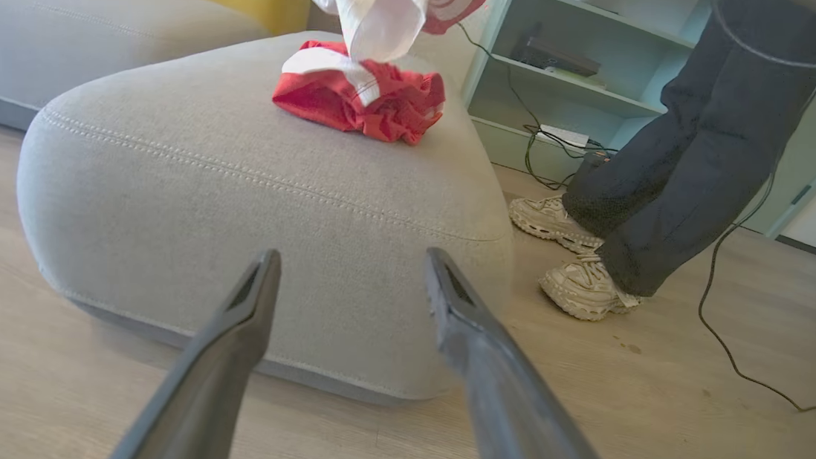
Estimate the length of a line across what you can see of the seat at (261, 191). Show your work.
Actual span ≈ 51.7 cm
Edges: (34, 121), (513, 269)
Span in pixels = √((513 − 34)² + (269 − 121)²) = 501 px
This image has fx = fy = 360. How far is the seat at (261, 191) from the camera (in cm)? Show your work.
Distance from the camera = focal length × actual span ÷ span in pixels = 360 × 51.7 ÷ 501 = 37.1 cm
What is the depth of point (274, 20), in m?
1.111
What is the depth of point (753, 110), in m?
0.643
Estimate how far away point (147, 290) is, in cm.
41.1
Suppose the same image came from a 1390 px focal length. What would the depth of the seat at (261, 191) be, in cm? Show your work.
Distance from the camera = focal length × actual span ÷ span in pixels = 1390 × 51.7 ÷ 501 = 143.4 cm
